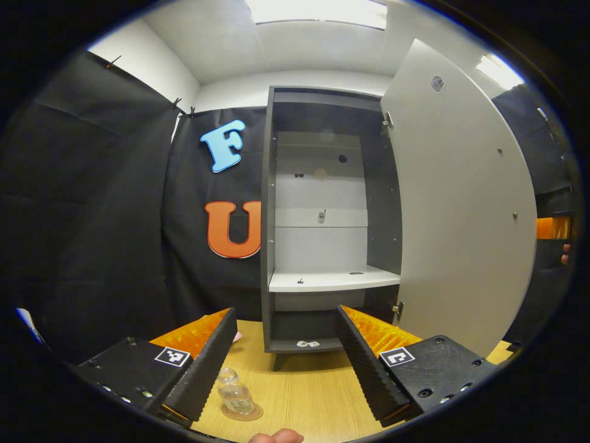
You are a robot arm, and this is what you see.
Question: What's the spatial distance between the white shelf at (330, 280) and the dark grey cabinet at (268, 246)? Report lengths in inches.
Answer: Roughly 7.1 inches.

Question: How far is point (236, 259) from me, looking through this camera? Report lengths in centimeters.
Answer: Roughly 84.4 centimeters.

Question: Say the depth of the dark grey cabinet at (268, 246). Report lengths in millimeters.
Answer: Around 430 millimeters.

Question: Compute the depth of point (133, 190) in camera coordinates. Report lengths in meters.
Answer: Somewhere near 0.650 meters.

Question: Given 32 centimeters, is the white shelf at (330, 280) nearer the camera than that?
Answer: no

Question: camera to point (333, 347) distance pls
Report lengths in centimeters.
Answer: Around 39.3 centimeters.

